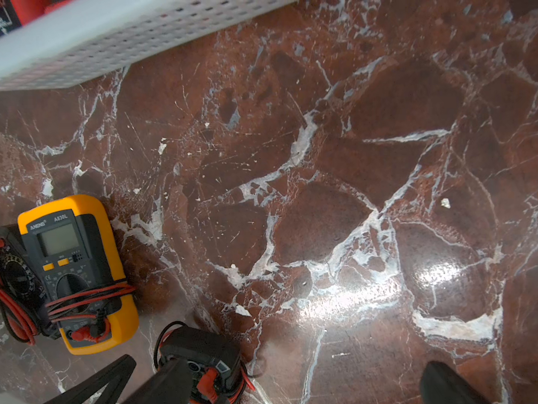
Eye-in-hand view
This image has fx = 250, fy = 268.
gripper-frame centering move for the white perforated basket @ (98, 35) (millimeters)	left: 91; up: 108
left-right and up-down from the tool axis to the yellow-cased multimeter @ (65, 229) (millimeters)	left: 226; down: 21
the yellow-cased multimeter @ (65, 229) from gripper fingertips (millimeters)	270
